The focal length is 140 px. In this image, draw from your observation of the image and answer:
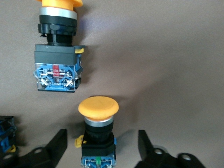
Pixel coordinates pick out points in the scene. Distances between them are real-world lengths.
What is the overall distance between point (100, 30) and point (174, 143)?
156mm

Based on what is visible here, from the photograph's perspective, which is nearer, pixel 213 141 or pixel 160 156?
pixel 160 156

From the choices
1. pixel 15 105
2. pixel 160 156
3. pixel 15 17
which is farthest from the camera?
pixel 15 105

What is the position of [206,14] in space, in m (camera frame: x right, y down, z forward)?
(0.092, -0.069, 0.131)

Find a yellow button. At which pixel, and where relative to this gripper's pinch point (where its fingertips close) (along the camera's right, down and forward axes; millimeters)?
[98, 129], offset (-3, -18, -39)

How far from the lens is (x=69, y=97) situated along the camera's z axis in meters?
0.148

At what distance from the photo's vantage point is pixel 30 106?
0.490 ft

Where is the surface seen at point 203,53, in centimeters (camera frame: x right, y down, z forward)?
(9.5, -3.2, 14.0)

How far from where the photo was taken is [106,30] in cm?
13.2

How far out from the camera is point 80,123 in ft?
0.512

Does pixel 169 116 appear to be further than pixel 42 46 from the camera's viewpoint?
Yes

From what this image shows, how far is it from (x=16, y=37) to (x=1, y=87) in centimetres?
5.6

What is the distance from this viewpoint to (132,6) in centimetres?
12.8

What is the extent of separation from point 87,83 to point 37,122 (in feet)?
0.244

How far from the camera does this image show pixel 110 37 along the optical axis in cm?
13.4

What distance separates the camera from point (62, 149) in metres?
0.139

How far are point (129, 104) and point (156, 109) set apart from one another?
3.2 cm

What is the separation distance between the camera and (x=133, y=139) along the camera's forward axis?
0.162 meters
